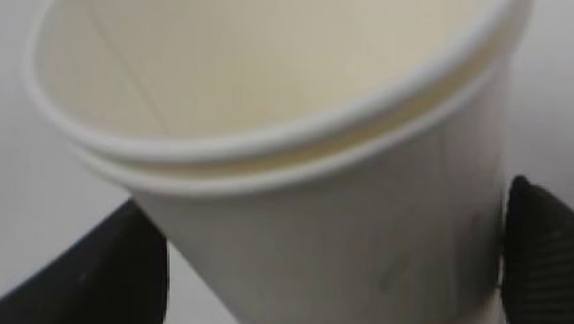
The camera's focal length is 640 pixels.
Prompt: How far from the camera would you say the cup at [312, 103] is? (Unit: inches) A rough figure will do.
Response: 5 in.

